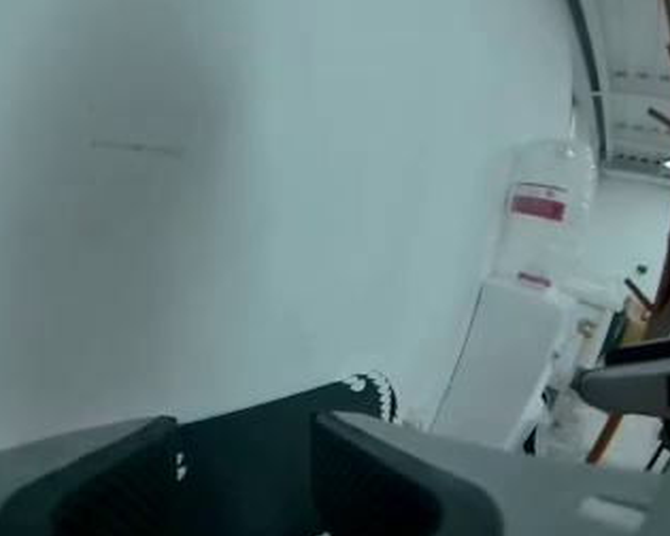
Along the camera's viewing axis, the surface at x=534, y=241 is 1023 millimetres out.
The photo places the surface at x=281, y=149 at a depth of 403 millimetres.
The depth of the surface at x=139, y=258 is 304 millimetres.
